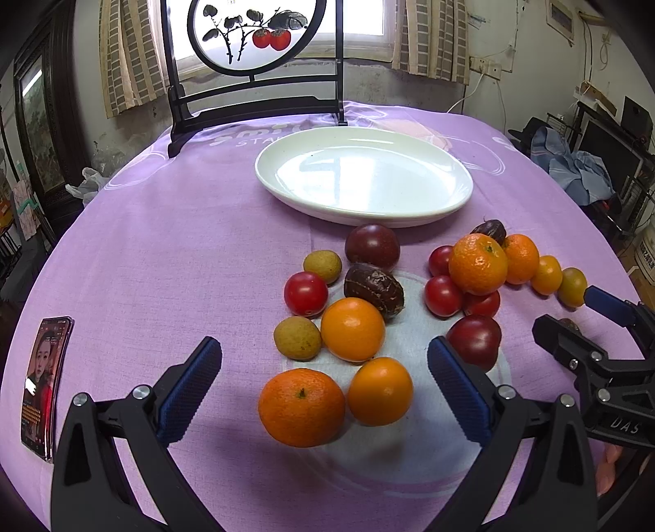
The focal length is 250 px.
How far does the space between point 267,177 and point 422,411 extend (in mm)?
259

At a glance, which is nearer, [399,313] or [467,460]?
[467,460]

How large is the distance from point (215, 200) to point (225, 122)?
0.951 feet

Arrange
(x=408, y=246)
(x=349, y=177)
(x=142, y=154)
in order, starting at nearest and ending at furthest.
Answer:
(x=408, y=246) < (x=349, y=177) < (x=142, y=154)

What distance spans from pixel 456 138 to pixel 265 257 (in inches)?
17.27

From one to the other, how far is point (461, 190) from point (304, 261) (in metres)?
0.193

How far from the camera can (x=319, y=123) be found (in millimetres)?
439

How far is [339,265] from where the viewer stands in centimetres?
18.4

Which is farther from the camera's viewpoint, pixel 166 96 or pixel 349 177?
pixel 166 96

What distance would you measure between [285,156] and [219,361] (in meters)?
0.285

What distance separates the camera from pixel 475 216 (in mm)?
248

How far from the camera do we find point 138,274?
0.643ft

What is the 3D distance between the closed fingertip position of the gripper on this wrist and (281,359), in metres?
0.040

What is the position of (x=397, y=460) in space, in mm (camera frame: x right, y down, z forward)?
(41, 106, 106)

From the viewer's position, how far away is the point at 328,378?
0.392ft

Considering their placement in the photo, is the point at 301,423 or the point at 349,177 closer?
the point at 301,423

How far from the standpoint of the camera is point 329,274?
0.588 ft

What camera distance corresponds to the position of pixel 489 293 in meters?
0.141

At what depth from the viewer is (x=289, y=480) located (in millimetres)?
100

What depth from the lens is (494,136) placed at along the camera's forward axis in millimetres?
436

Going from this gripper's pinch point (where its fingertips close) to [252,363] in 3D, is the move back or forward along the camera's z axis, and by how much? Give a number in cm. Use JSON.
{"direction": "forward", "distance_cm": 1.9}

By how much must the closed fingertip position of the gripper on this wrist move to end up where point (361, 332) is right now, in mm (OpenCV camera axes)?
(21, 0, 4)

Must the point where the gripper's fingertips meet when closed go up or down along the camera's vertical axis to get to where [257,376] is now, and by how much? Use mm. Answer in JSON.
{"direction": "down", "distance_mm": 32}

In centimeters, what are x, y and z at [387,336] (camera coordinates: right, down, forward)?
(4.3, 4.5, 16.1)

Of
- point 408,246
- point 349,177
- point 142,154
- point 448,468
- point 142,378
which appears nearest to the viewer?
point 448,468

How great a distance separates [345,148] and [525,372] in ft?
1.170

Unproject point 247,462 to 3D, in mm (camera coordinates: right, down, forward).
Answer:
(-43, 109, 106)
